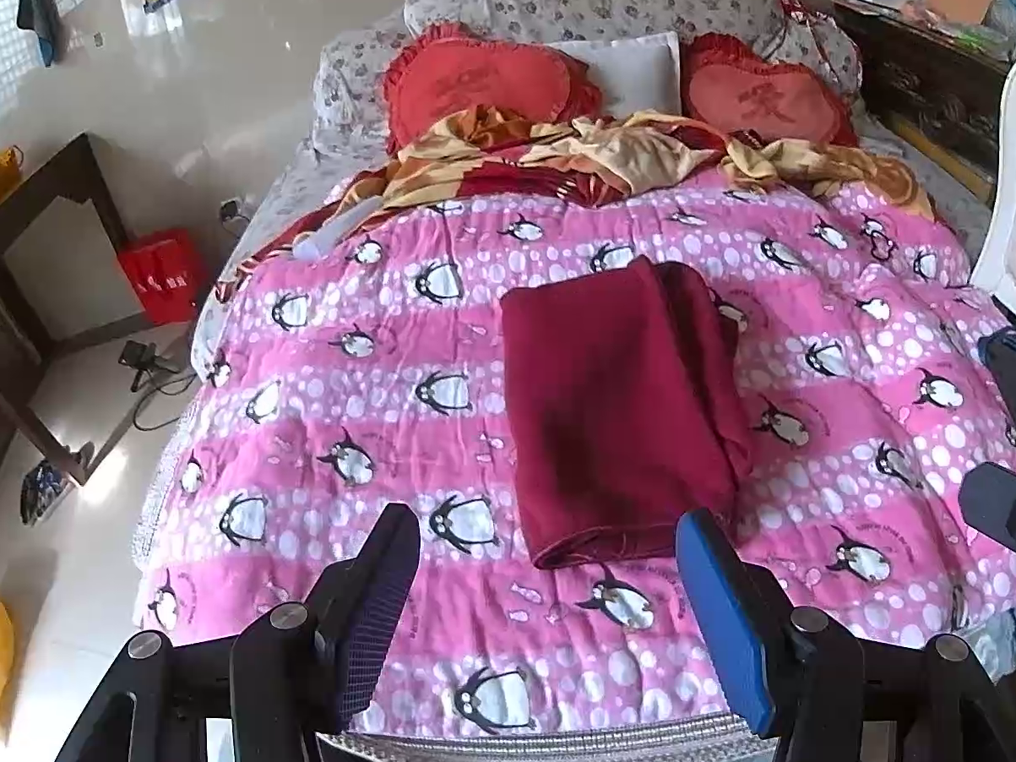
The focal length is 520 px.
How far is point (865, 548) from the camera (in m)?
0.340
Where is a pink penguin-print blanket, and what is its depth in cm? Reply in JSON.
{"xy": [357, 379], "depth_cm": 48.2}
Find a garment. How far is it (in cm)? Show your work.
Location: (629, 429)
Opposite edges: (510, 422), (738, 396)
Size in the image = sqrt((738 - 510)^2 + (422 - 396)^2) = 229 px
Physical size: about 17.8 cm
Distance = focal length * physical size / size in the image = 520 * 17.8 / 229 = 40.4 cm
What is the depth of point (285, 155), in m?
1.296
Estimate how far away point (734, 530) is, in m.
0.368
